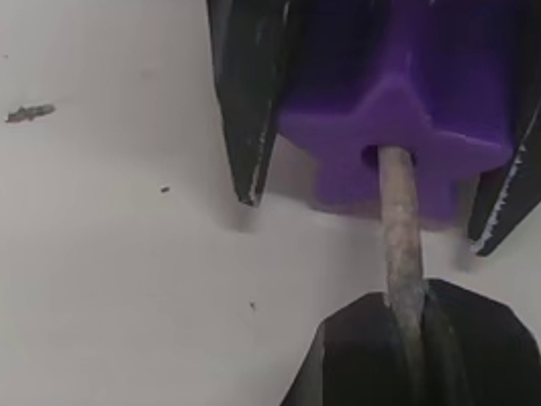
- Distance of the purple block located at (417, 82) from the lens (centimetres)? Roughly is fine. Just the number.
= 10
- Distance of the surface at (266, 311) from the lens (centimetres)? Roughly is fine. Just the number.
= 11
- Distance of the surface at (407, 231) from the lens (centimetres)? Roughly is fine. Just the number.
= 10
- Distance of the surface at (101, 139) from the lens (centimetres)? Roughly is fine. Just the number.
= 12
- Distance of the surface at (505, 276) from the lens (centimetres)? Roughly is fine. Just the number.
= 11
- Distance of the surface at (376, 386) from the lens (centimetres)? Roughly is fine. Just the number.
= 7
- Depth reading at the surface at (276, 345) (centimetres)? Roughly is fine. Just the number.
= 11
